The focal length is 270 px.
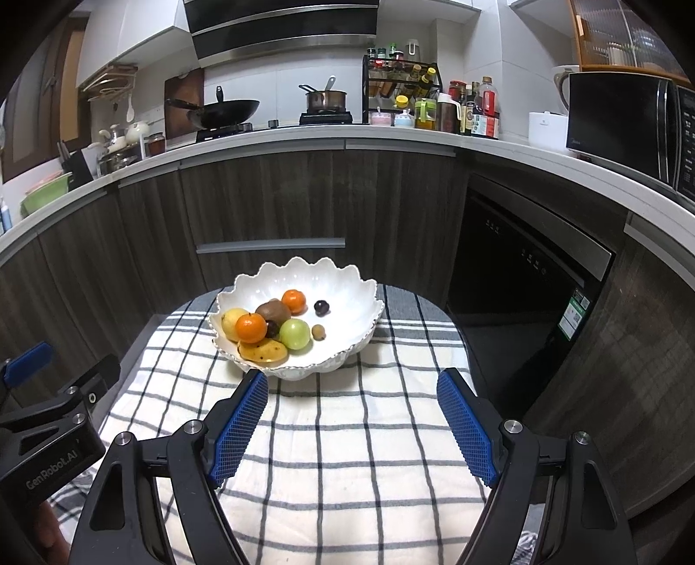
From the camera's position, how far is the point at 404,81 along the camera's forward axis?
938 millimetres

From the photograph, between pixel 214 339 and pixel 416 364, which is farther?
pixel 416 364

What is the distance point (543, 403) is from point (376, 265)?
0.73 m

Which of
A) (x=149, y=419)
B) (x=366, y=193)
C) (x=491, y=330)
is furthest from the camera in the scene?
(x=366, y=193)

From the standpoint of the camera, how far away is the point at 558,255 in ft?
1.27

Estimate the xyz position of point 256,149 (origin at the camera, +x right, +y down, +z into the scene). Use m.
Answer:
(-0.296, -0.435, 0.762)

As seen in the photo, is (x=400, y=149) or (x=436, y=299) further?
(x=436, y=299)

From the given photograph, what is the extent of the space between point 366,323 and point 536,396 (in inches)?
16.13

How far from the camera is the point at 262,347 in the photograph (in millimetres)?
368

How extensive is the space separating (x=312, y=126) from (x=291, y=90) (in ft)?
2.18

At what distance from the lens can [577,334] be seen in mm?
329

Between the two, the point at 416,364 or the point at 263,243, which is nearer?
the point at 416,364

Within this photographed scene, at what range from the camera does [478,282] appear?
2.483ft

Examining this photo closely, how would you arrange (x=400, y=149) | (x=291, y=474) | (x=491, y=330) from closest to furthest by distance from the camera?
(x=291, y=474)
(x=491, y=330)
(x=400, y=149)

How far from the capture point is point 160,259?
0.96 m

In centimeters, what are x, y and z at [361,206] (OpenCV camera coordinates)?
(4.5, -25.5, 87.4)

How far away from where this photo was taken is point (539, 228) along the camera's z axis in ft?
1.45

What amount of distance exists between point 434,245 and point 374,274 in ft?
0.82

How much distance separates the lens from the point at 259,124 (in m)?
1.19

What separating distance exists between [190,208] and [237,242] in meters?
0.23

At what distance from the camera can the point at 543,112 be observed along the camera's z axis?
65.4cm

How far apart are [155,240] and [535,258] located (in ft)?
4.20

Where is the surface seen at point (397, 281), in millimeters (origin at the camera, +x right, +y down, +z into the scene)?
(194, -4, 1028)
